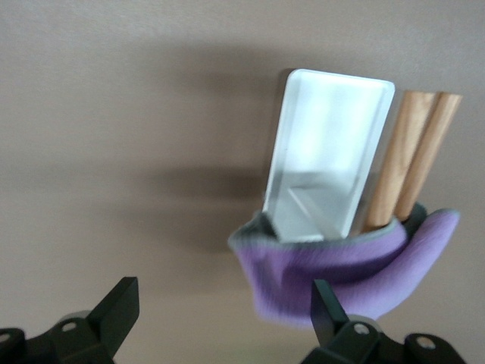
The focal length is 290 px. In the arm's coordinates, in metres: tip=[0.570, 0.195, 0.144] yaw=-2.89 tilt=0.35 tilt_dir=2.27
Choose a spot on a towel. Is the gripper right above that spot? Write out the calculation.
Towel: at (356, 273)
Where the gripper would land: (211, 189)
Error right in the image ≈ 0.084 m
Error up in the image ≈ -0.005 m
Image right, in the arm's axes = (cos(yaw), sin(yaw)) = (cos(-2.89), sin(-2.89)) = (-0.969, -0.249)
Image up, in the arm's axes = (-sin(yaw), cos(yaw)) = (0.249, -0.969)
Move = error right × image right + error up × image up = 0.084 × (-0.969, -0.249) + (-0.005) × (0.249, -0.969) = (-0.083, -0.016) m
Goal = tip + move = (0.570, 0.195) + (-0.083, -0.016) = (0.487, 0.179) m
Length of the move = √((-0.083)² + (-0.016)²) = 0.085 m
Lined up (within 0.02 m)? 0.085 ≥ 0.02, so no
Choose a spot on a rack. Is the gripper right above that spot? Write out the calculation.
Rack: at (325, 158)
Where the gripper would land: (211, 189)
Error right in the image ≈ 0.119 m
Error up in the image ≈ 0.026 m
Image right, in the arm's axes = (cos(yaw), sin(yaw)) = (cos(-2.89), sin(-2.89)) = (-0.969, -0.249)
Image up, in the arm's axes = (-sin(yaw), cos(yaw)) = (0.249, -0.969)
Move = error right × image right + error up × image up = 0.119 × (-0.969, -0.249) + 0.026 × (0.249, -0.969) = (-0.109, -0.055) m
Goal = tip + move = (0.570, 0.195) + (-0.109, -0.055) = (0.461, 0.140) m
Length of the move = √((-0.109)² + (-0.055)²) = 0.122 m
Lined up (within 0.02 m)? 0.122 ≥ 0.02, so no
